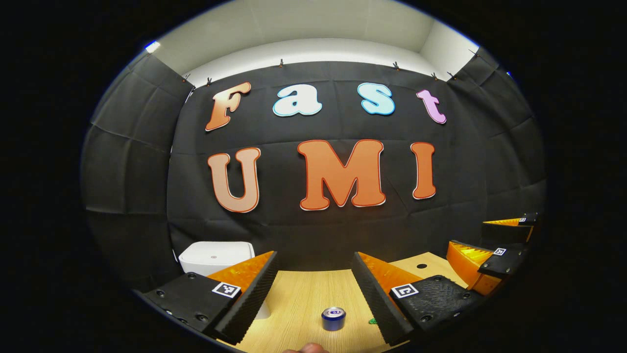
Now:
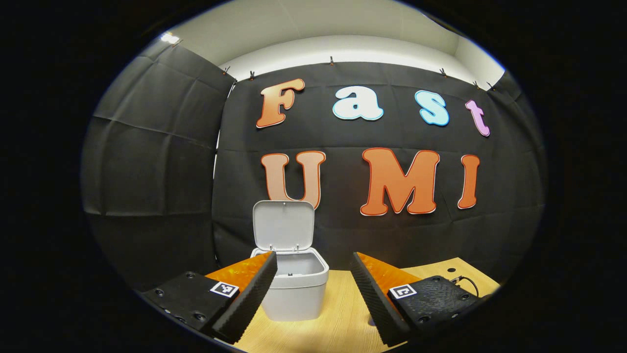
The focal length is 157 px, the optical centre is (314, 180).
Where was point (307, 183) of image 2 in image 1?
[246, 180]
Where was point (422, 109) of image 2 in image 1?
[364, 100]
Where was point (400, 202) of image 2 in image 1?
[342, 194]
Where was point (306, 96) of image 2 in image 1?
[251, 97]
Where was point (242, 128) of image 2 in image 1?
[193, 132]
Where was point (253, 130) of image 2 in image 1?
[203, 133]
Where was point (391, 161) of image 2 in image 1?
[328, 153]
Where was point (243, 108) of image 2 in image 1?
[196, 113]
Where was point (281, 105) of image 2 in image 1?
[227, 108]
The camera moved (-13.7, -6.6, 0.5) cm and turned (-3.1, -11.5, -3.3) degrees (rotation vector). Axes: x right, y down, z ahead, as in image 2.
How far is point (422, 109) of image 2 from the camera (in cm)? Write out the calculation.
Same point in image 1: (364, 100)
Lens distortion: too large to triangulate
Estimated depth ≈ 57.8 cm
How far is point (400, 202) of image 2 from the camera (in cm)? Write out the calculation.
Same point in image 1: (342, 194)
Lens distortion: too large to triangulate
Estimated depth ≈ 61.3 cm
